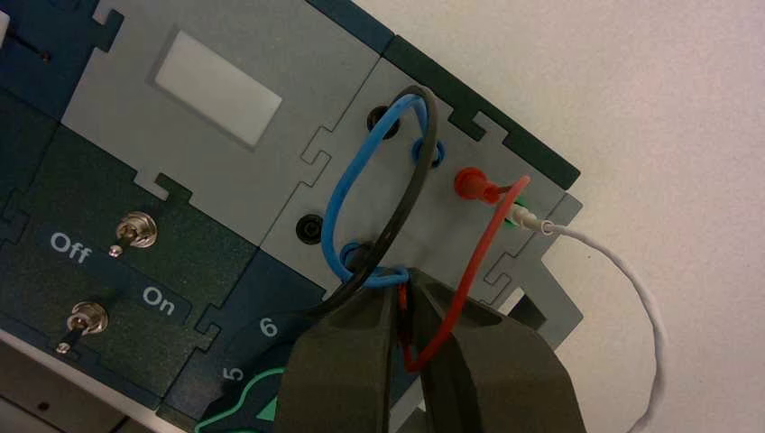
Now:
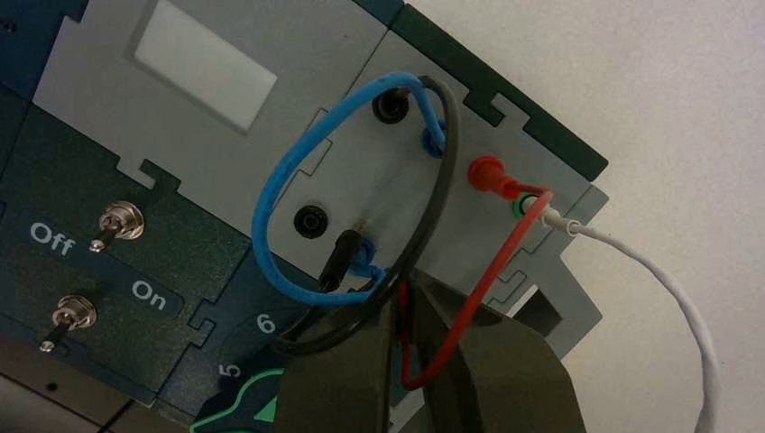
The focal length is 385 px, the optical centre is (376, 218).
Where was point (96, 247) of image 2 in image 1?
[114, 252]
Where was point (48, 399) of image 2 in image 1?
[39, 418]
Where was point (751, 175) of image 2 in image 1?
[716, 187]
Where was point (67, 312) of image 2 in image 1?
[81, 317]
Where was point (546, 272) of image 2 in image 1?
[529, 275]
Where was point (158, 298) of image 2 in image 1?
[167, 303]
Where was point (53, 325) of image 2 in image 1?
[68, 330]
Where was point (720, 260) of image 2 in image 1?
[695, 267]
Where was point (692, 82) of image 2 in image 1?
[657, 103]
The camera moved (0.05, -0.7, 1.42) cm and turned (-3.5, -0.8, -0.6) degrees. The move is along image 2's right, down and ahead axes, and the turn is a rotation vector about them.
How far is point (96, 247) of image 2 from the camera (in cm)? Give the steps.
Same point in image 1: (114, 252)
Lens distortion: small
With the camera's turn undone = (114, 252) rotated by (3.5, 0.8, 0.6) degrees = (122, 226)
Shift in x = 122 - 96 = 26 px
Pixels from centre = 122 - 376 = -254 px
Depth = (focal length × move right - pixels from centre × move ahead) / shift = (385 × 0.05 - (-254) × 1.42) / 26 = (19.25 - (-360.68)) / 26 = 379.93 / 26 = 14.6 cm
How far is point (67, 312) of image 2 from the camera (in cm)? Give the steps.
Same point in image 1: (81, 317)
Lens distortion: small
With the camera's turn undone = (81, 317) rotated by (3.5, 0.8, 0.6) degrees = (92, 288)
Shift in x = 92 - 67 = 25 px
Pixels from centre = 92 - 376 = -284 px
Depth = (focal length × move right - pixels from centre × move ahead) / shift = (385 × 0.05 - (-284) × 1.42) / 25 = (19.25 - (-403.28)) / 25 = 422.53 / 25 = 16.9 cm
